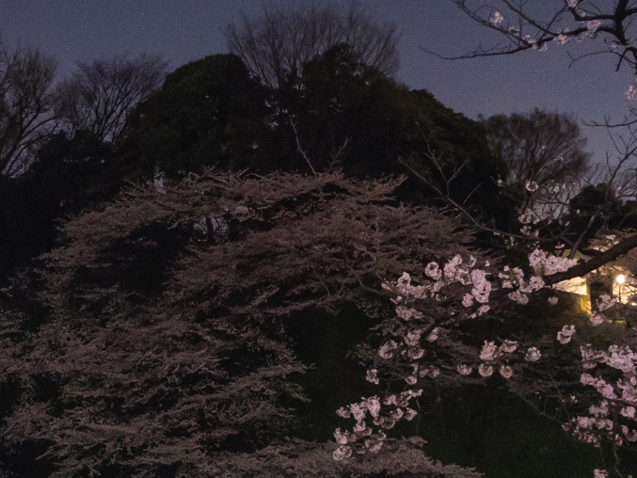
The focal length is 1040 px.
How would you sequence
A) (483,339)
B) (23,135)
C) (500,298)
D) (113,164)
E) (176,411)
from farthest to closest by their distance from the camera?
(23,135), (113,164), (483,339), (176,411), (500,298)

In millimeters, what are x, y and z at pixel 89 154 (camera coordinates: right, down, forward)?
(-5749, -2137, 26120)

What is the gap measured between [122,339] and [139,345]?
44cm

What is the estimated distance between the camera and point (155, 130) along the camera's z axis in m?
22.4

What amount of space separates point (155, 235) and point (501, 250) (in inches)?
268

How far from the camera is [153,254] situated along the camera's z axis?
20939 millimetres

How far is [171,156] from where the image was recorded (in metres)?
21.9

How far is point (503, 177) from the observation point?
2583 centimetres

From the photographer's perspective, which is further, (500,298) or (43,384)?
(43,384)

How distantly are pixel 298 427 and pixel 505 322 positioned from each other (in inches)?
210

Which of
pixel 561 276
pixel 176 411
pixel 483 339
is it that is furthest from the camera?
pixel 483 339

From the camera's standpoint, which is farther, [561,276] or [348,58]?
[348,58]

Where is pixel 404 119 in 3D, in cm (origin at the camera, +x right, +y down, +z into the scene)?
(168, -238, 2214)

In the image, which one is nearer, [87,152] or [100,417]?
[100,417]

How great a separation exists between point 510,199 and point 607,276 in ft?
12.2

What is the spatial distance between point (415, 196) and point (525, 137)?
81.3 ft

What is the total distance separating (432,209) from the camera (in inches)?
790

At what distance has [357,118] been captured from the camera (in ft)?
72.2

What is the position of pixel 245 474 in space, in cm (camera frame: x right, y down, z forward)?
(-110, 360, 1568)

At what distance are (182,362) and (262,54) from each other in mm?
12611

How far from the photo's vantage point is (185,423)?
17.1m

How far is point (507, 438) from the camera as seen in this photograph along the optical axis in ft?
69.2

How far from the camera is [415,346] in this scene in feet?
33.1
